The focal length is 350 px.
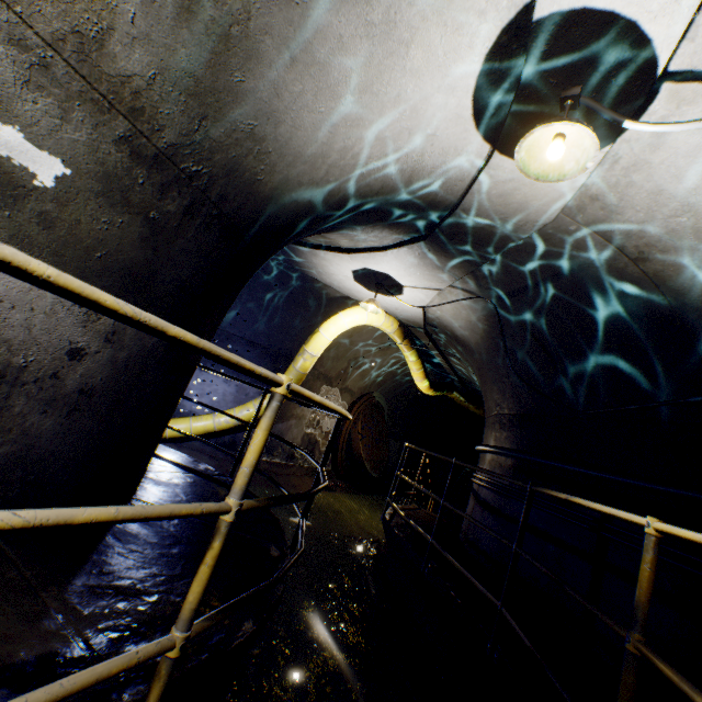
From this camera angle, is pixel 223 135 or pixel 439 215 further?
pixel 439 215

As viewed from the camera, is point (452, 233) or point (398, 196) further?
point (452, 233)

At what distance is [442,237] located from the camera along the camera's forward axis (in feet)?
14.5

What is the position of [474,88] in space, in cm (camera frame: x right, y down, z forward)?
(91, -194, 259)

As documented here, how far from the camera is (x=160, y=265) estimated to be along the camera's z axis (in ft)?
7.48

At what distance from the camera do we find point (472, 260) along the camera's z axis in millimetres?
4676

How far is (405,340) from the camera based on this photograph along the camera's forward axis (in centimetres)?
833

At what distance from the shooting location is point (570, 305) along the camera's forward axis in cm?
420

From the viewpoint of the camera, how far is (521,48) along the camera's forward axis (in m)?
2.33

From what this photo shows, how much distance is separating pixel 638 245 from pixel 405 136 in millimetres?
2325

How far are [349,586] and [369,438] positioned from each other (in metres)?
6.61

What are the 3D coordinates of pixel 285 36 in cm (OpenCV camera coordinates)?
(-38, -184, 206)

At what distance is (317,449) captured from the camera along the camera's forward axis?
10242 millimetres

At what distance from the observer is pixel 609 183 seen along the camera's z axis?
2975 millimetres

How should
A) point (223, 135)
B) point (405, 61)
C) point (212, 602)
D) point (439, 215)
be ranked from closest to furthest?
point (212, 602) → point (223, 135) → point (405, 61) → point (439, 215)

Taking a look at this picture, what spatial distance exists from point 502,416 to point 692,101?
446cm

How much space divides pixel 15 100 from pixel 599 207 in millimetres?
4101

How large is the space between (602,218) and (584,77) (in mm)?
1413

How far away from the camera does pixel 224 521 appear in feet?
4.27

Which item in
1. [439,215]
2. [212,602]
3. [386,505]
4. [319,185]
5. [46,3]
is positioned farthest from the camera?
[386,505]

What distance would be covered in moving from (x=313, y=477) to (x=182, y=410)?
160 inches

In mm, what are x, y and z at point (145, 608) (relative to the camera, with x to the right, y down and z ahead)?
(-1001, 1252, 1708)

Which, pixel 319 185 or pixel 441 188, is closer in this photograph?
pixel 319 185
